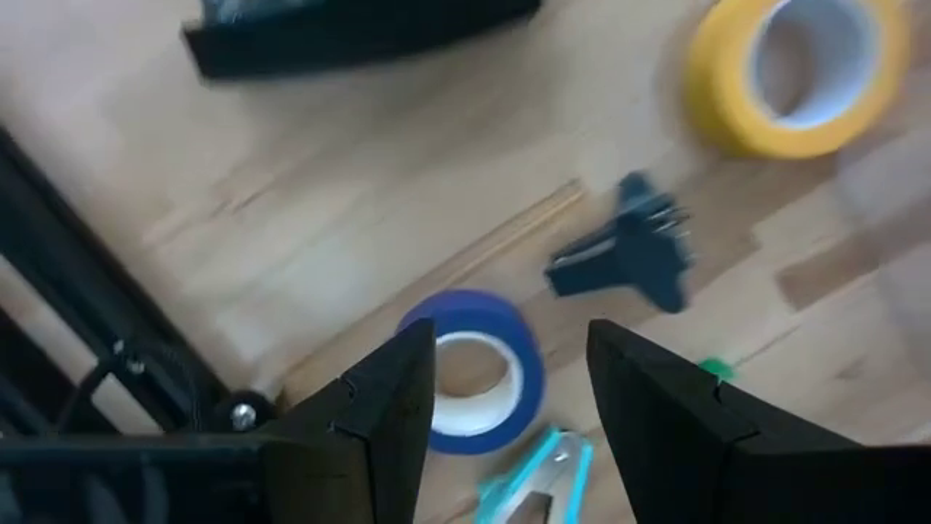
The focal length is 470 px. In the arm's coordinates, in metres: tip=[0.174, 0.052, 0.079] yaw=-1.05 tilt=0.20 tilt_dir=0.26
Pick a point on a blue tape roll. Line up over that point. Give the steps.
Blue tape roll: pixel (473, 371)
Going straight down, the gripper lands at: (483, 278)
Offset right in the image ≈ -0.004 m
Offset up in the image ≈ -0.043 m
Image right, in the arm's axes = (cos(yaw), sin(yaw)) = (cos(-1.05), sin(-1.05)) = (0.498, -0.867)
Image up, in the arm's axes = (-sin(yaw), cos(yaw)) = (0.867, 0.498)
Move = offset right · image right + offset up · image up = -0.004 · (0.498, -0.867) + (-0.043) · (0.867, 0.498) = (-0.039, -0.018) m
New position = tip + move = (0.174, 0.052) + (-0.039, -0.018) = (0.135, 0.034) m
Distance to move = √((-0.039)² + (-0.018)²) = 0.043 m
Lined up before moving (within 0.02 m)? 0.043 ≥ 0.02, so no
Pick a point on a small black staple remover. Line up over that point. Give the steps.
Small black staple remover: pixel (626, 262)
Going straight down, the gripper lands at: (483, 278)
Offset right in the image ≈ 0.045 m
Offset up in the image ≈ 0.012 m
Image right, in the arm's axes = (cos(yaw), sin(yaw)) = (cos(-1.05), sin(-1.05)) = (0.498, -0.867)
Image up, in the arm's axes = (-sin(yaw), cos(yaw)) = (0.867, 0.498)
Move = offset right · image right + offset up · image up = 0.045 · (0.498, -0.867) + 0.012 · (0.867, 0.498) = (0.033, -0.033) m
New position = tip + move = (0.174, 0.052) + (0.033, -0.033) = (0.207, 0.019) m
Distance to move = √(0.033² + (-0.033)²) = 0.047 m
Lined up before moving (within 0.02 m)? 0.047 ≥ 0.02, so no
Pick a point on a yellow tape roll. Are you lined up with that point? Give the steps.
Yellow tape roll: pixel (793, 73)
Going straight down, the gripper lands at: (483, 278)
Offset right in the image ≈ 0.123 m
Offset up in the image ≈ 0.082 m
Image right, in the arm's axes = (cos(yaw), sin(yaw)) = (cos(-1.05), sin(-1.05)) = (0.498, -0.867)
Image up, in the arm's axes = (-sin(yaw), cos(yaw)) = (0.867, 0.498)
Move = offset right · image right + offset up · image up = 0.123 · (0.498, -0.867) + 0.082 · (0.867, 0.498) = (0.132, -0.066) m
New position = tip + move = (0.174, 0.052) + (0.132, -0.066) = (0.306, -0.014) m
Distance to move = √(0.132² + (-0.066)²) = 0.148 m
Lined up (within 0.02 m)? 0.148 ≥ 0.02, so no
